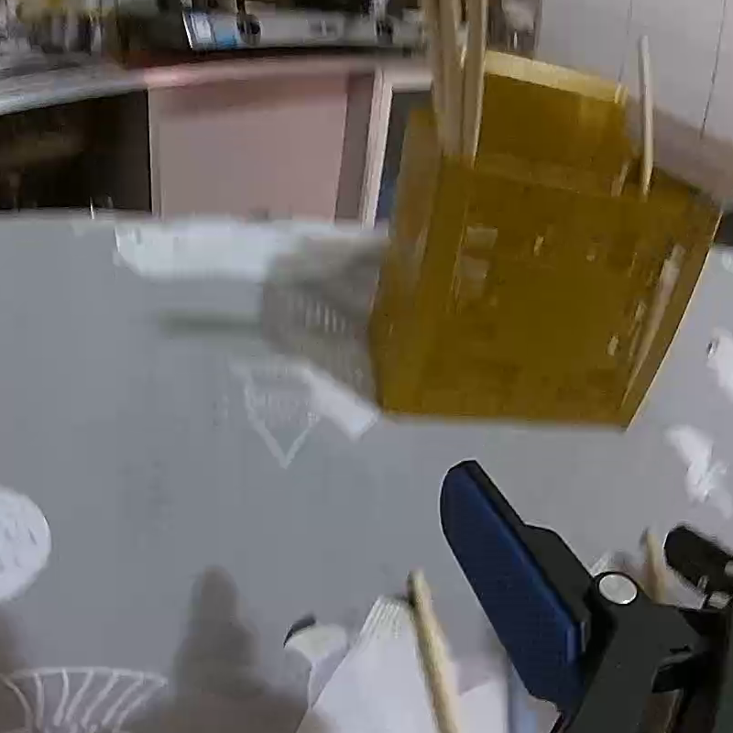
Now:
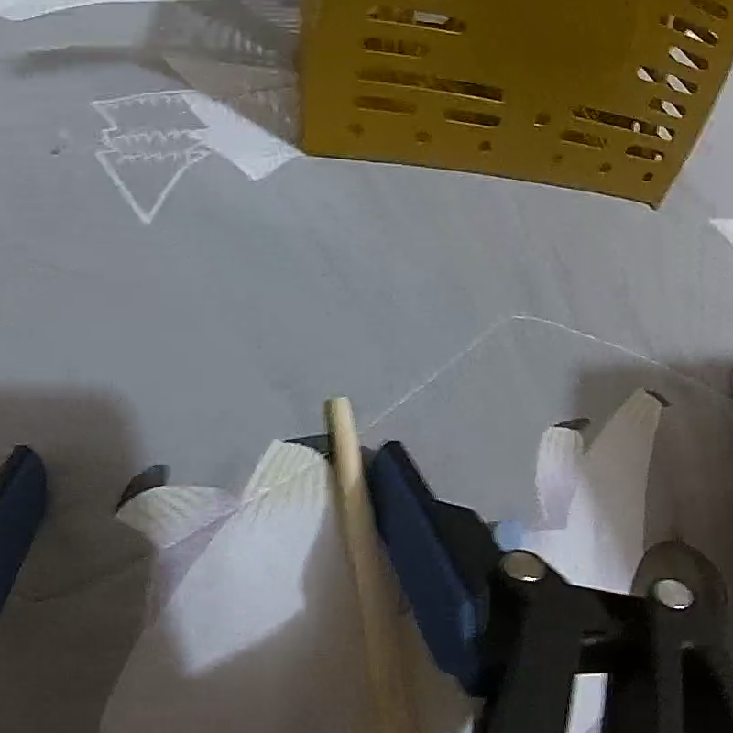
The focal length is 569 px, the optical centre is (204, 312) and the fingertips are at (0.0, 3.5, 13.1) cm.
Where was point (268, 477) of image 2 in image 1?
[375, 620]
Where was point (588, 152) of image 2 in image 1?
[574, 400]
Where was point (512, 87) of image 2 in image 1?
[524, 364]
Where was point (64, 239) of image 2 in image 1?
[231, 474]
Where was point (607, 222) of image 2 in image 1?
[586, 448]
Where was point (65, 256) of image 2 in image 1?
[233, 486]
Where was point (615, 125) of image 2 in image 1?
[593, 380]
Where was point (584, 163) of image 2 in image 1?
[571, 407]
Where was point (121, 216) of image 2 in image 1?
[267, 461]
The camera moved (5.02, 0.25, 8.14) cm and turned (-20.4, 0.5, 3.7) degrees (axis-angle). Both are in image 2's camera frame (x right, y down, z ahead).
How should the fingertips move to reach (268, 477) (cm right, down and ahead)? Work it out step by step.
In image 1: (375, 620)
Lens distortion: too large to triangulate
Depth by eye ~ 11.9 cm
Right of the camera ~ 1.4 cm
Down from the camera ~ 3.6 cm
From the fingertips = (right, down, depth) - fingertips = (1.4, 3.6, 11.9) - (0.0, 3.5, 13.1) = (1.4, 0.1, -1.2) cm
Is that point where the fingertips would close? yes
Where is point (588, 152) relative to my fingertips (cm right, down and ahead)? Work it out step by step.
In image 1: (574, 400)
Lens distortion: too large to triangulate
Depth by eye ~ 15.9 cm
Right of the camera ~ 13.4 cm
Down from the camera ~ -5.6 cm
From the fingertips = (right, down, depth) - fingertips = (13.4, -5.6, 15.9) - (0.0, 3.5, 13.1) = (13.4, -9.1, 2.8) cm
Is that point where the fingertips would close? no
